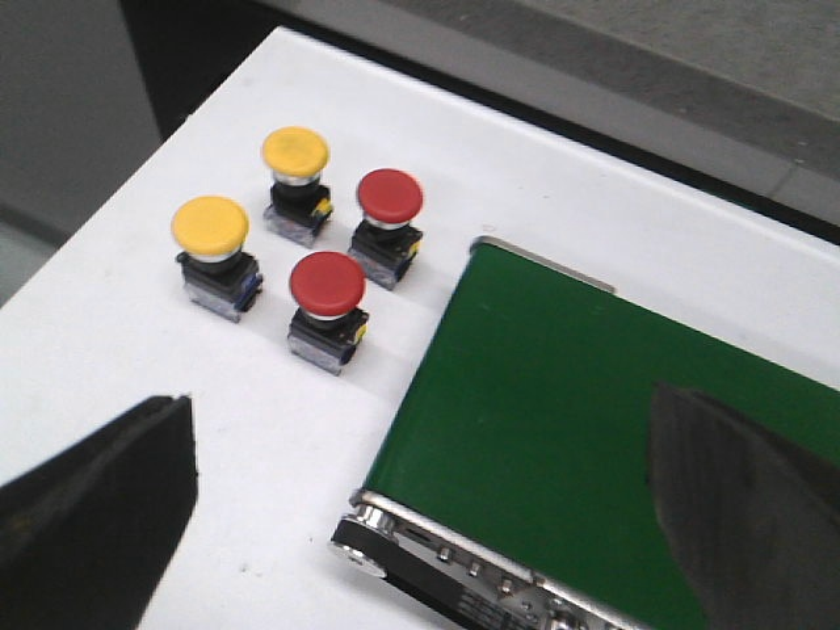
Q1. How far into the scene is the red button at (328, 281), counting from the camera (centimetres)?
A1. about 32.1 cm

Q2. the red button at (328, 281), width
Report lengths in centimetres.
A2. about 3.7 cm

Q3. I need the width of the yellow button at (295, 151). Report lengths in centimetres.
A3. about 3.7 cm

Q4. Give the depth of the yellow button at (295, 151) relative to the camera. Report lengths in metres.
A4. about 0.366 m

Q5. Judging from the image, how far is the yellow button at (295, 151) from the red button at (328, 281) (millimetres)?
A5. about 90 mm

